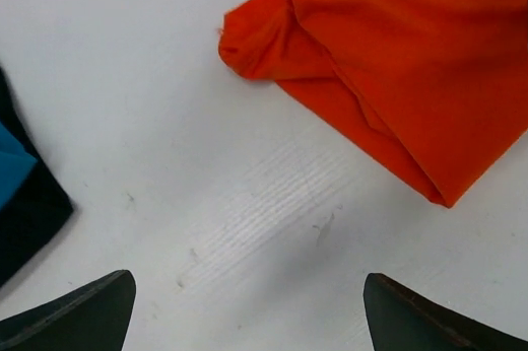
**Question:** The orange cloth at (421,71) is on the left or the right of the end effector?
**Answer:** right

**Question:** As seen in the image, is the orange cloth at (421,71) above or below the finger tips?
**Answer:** above

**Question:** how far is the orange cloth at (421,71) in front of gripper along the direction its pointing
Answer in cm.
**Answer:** 19.0 centimeters

